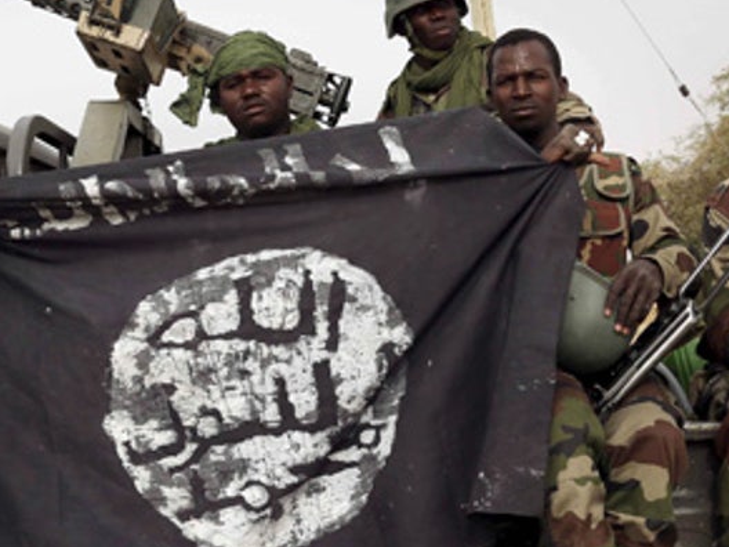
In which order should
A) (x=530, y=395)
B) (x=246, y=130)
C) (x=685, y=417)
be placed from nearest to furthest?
(x=530, y=395) < (x=685, y=417) < (x=246, y=130)

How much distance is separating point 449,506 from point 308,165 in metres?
0.86

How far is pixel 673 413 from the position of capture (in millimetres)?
2422

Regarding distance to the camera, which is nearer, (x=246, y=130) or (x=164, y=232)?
(x=164, y=232)

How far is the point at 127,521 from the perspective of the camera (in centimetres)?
235

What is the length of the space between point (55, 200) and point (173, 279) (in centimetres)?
35

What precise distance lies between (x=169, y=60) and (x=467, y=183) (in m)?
3.66

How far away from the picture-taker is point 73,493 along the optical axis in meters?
2.38

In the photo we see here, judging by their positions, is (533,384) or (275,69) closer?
(533,384)

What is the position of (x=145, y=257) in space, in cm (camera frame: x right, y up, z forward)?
(-53, 4, 248)

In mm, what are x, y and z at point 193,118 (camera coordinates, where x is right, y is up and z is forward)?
(-729, 660, 4439)

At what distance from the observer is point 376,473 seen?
235 cm

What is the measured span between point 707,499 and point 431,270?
0.82 meters

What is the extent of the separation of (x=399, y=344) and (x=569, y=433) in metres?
0.43

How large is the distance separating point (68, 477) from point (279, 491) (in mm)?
505

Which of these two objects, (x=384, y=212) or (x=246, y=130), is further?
(x=246, y=130)

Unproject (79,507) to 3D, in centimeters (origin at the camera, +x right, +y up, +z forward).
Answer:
(-66, -55, 236)

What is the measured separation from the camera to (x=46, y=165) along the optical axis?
335 cm

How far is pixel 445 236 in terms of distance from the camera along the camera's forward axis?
246 cm

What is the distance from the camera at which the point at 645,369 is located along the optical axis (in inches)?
96.6

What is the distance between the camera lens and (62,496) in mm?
2374

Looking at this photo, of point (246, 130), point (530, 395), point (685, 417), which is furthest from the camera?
point (246, 130)

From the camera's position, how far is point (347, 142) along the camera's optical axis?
8.26 feet
